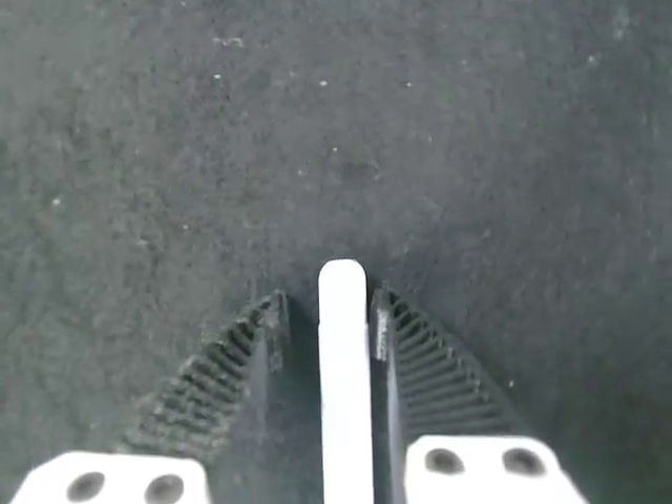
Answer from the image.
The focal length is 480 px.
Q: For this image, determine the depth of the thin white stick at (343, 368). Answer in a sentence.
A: The camera sees the thin white stick at (343, 368) at a depth of 0.113 metres.
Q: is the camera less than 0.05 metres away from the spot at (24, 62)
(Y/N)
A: N.
